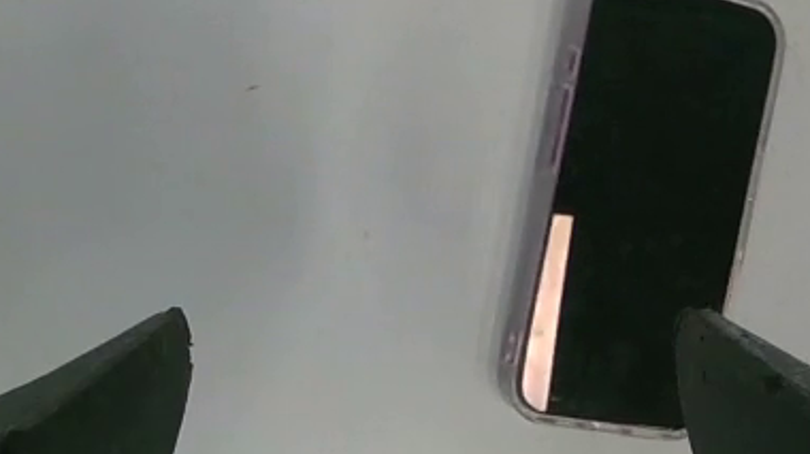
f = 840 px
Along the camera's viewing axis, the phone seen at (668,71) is 0.274 metres out.
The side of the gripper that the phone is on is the right.
